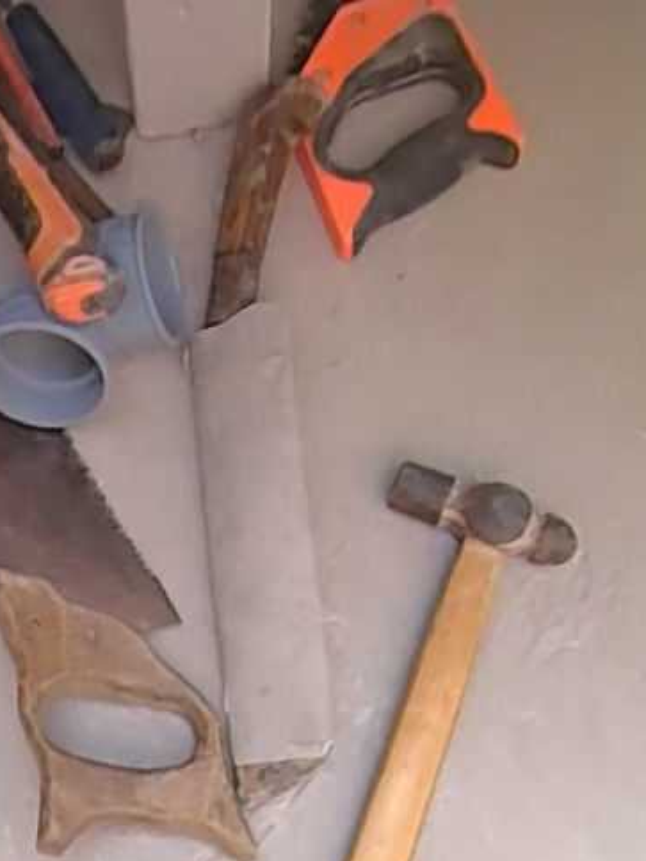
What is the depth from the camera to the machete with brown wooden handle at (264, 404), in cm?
52.0
